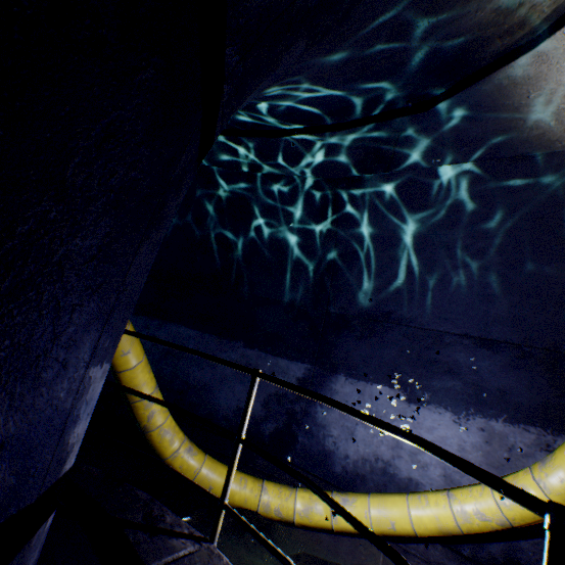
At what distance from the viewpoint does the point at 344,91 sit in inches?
110

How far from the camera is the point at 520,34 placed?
2.22 metres

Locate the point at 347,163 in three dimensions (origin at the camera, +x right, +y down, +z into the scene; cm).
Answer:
(78, -142, 395)

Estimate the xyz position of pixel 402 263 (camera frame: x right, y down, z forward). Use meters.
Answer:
(1.72, -0.29, 4.83)

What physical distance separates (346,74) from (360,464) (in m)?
4.85

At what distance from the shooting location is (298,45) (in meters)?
1.42

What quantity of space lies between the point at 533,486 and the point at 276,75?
4.21m

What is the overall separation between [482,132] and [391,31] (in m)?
1.54

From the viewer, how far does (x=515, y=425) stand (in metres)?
4.02

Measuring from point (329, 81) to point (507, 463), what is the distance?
453 cm

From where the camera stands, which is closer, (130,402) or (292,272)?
(130,402)

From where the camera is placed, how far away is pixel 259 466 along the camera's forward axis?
532cm

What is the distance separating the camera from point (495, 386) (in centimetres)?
419

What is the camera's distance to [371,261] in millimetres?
5071

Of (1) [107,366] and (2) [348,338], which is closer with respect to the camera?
(1) [107,366]

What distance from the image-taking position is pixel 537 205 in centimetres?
359

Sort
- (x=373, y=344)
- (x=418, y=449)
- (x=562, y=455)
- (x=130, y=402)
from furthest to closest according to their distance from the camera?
(x=373, y=344)
(x=418, y=449)
(x=130, y=402)
(x=562, y=455)

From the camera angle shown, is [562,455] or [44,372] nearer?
[44,372]

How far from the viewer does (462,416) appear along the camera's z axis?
4307 mm

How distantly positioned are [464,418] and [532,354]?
1127 millimetres

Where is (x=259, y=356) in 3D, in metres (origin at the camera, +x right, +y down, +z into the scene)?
(-0.43, 1.31, 5.86)

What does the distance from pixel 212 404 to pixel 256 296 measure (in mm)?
2096

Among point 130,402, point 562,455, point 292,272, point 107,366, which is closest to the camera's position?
point 107,366
